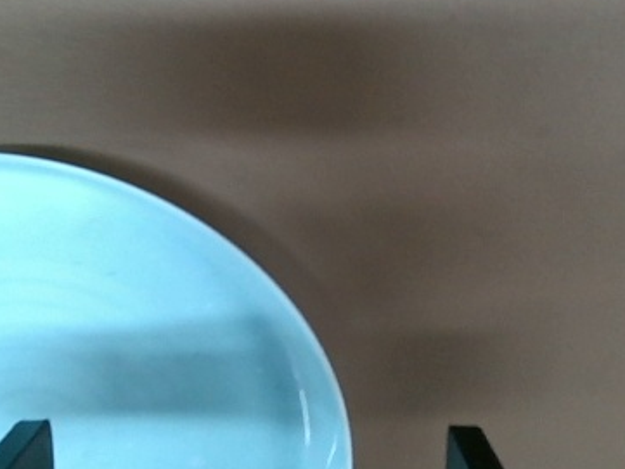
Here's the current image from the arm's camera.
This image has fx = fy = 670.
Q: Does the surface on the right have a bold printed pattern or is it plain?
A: The surface is plain, with only soft shadows across it.
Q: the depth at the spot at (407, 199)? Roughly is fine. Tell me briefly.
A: The spot at (407, 199) is at a depth of 7 in.
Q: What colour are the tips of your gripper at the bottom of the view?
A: The gripper tips are black.
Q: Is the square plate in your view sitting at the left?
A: There is a plate at the left, but its visible edge is curved, not square.
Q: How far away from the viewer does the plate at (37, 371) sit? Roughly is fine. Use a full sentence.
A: The camera sees the plate at (37, 371) at a depth of 8 in.
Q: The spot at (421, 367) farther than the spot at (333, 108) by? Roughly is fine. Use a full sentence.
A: The spot at (421, 367) is more remote from the camera than the spot at (333, 108) by 1 in.
